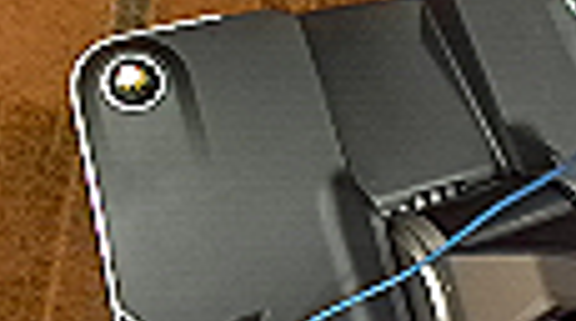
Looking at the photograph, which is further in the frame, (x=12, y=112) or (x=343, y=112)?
(x=12, y=112)

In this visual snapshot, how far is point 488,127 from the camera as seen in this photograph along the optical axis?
491mm

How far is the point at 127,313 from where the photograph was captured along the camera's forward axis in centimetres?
40.2

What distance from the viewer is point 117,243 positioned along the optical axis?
0.411 meters

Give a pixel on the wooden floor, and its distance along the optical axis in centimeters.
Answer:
[2, 157], 65.7 centimeters

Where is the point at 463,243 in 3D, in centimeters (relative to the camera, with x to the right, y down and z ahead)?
(13.3, 6.3, 33.6)

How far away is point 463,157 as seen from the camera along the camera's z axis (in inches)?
19.15

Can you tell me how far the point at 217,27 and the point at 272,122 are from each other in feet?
0.365

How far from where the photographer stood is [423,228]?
36.6cm

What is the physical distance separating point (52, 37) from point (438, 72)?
543mm

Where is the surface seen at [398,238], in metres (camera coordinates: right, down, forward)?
(0.093, 0.066, 0.379)

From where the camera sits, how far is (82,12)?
0.691m

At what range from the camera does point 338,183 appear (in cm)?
43.3

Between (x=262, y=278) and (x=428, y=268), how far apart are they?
148 millimetres

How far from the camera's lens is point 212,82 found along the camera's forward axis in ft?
1.457

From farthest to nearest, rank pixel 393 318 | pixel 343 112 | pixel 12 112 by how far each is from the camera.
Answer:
pixel 12 112
pixel 343 112
pixel 393 318

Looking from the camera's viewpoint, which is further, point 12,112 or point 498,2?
point 12,112

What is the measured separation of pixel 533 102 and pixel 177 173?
389 millimetres
